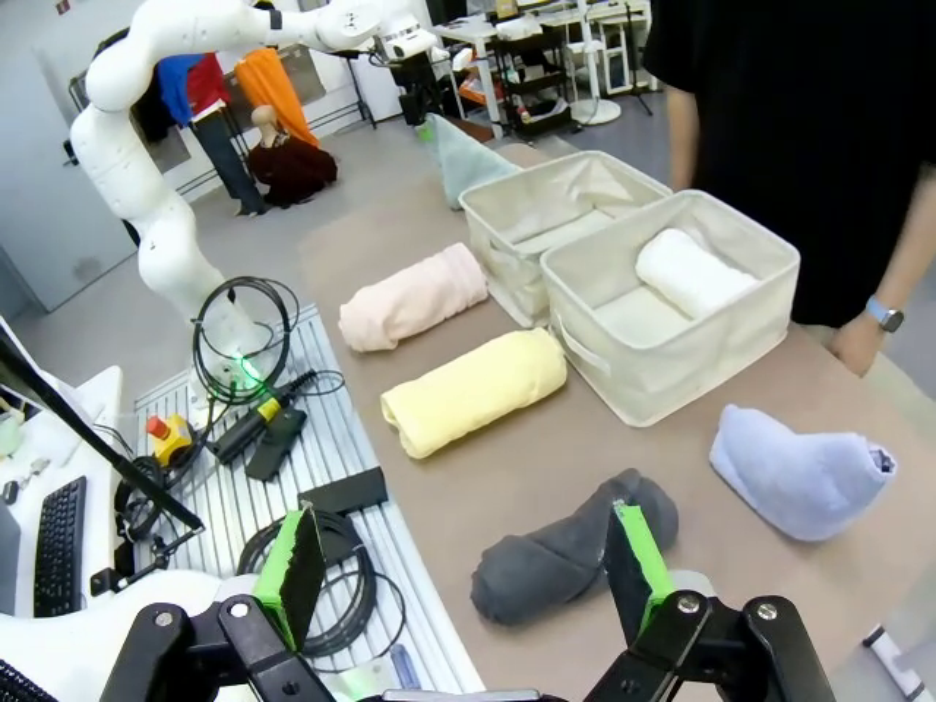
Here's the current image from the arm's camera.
(1) Moving the white towel near (691, 277) which way, right or left, would make it less off-centre in the picture?
Solution: Left.
(2) Would the white towel near (691, 277) appear on the right or left if this photo were shown unmirrored?
Solution: Right.
